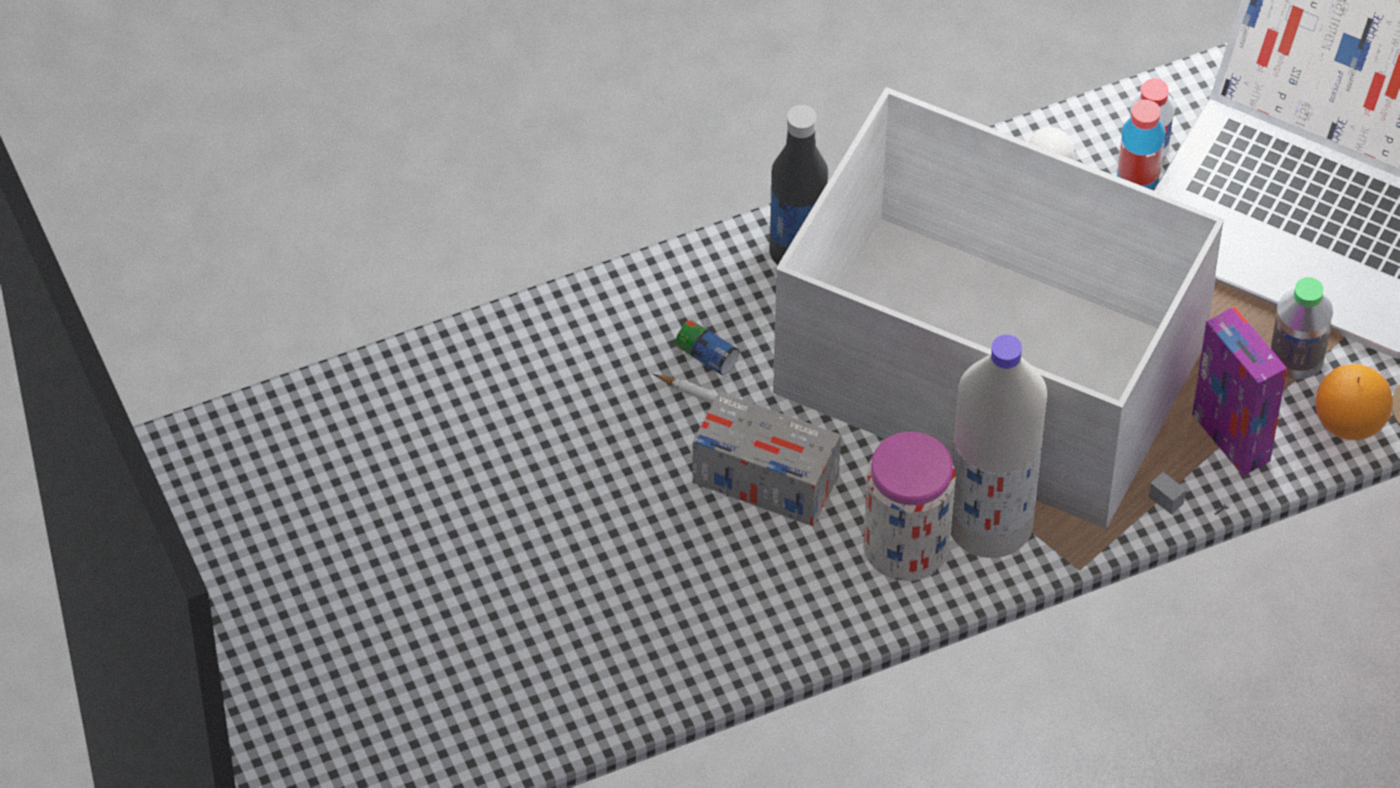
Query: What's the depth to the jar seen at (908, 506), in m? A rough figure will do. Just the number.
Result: 5.0
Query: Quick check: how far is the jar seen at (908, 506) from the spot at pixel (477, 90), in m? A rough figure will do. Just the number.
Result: 1.8
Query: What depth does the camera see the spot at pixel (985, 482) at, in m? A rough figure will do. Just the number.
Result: 5.0
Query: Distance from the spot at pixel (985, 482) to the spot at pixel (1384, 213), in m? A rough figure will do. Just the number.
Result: 0.6
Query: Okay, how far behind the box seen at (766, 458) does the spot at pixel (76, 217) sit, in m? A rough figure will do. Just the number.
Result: 1.4
